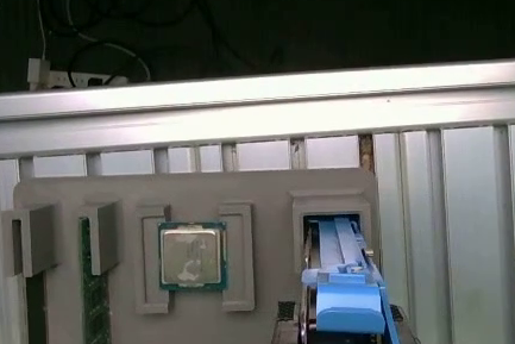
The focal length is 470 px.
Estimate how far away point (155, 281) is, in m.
0.259
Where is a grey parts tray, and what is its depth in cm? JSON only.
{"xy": [158, 324], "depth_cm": 27.0}
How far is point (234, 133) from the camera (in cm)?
27.5
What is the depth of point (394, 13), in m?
1.104
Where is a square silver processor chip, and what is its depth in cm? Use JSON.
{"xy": [190, 246], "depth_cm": 25.6}
